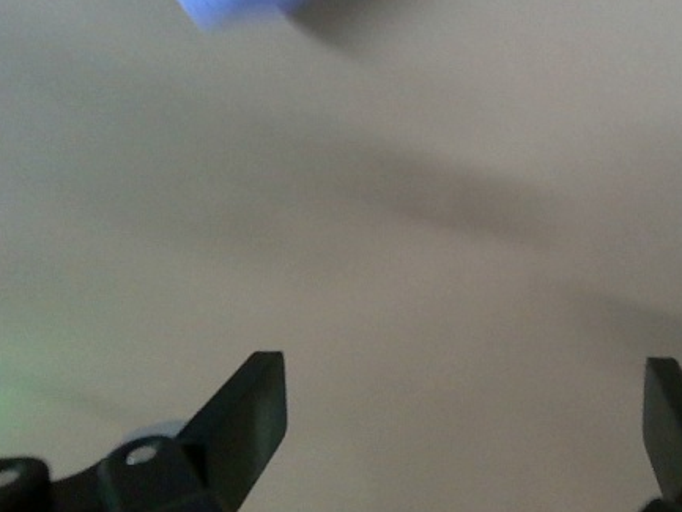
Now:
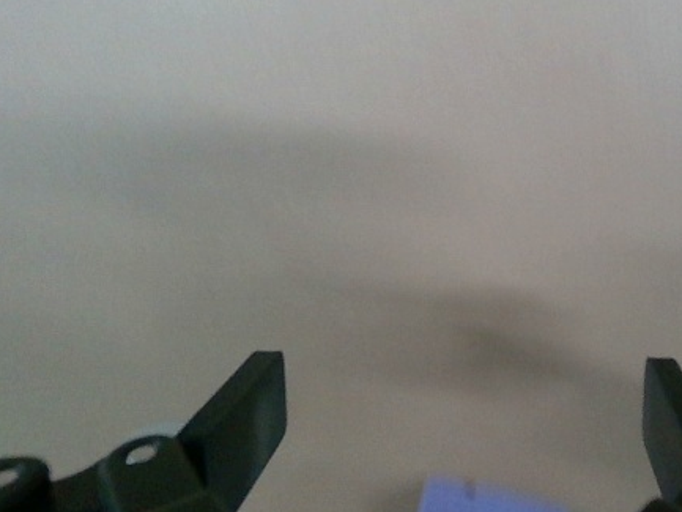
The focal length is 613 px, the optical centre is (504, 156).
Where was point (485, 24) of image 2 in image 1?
[646, 134]
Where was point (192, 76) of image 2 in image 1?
[379, 141]
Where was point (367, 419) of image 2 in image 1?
[496, 419]
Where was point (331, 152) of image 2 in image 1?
[494, 218]
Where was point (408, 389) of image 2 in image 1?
[533, 404]
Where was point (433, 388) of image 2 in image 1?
[554, 406]
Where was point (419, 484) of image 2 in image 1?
[532, 470]
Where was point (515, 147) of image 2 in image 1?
[655, 237]
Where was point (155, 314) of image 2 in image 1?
[330, 320]
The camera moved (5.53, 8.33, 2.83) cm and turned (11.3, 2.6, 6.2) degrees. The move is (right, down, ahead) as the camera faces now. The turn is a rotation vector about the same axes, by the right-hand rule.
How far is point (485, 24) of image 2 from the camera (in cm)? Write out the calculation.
Same point in image 1: (646, 134)
Lens distortion: small
Without the rotation = (646, 134) rotated by (-11.3, -2.6, -6.2) degrees = (622, 241)
Parallax in y = 241 - 24 = 217 px
Pixels from centre = 241 - 156 = 85 px
Depth = (focal length × move down - pixels from centre × move ahead) / parallax = (613 × 8.33 - 85 × 2.83) / 217 = (5106.29 - 240.55) / 217 = 4865.74 / 217 = 22.4 cm
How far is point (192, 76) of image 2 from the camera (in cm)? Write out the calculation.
Same point in image 1: (379, 141)
Lens distortion: small
Without the rotation = (379, 141) rotated by (-11.3, -2.6, -6.2) degrees = (353, 279)
Parallax in y = 279 - 76 = 203 px
Pixels from centre = 279 - 156 = 123 px
Depth = (focal length × move down - pixels from centre × move ahead) / parallax = (613 × 8.33 - 123 × 2.83) / 203 = (5106.29 - 348.09) / 203 = 4758.2 / 203 = 23.4 cm
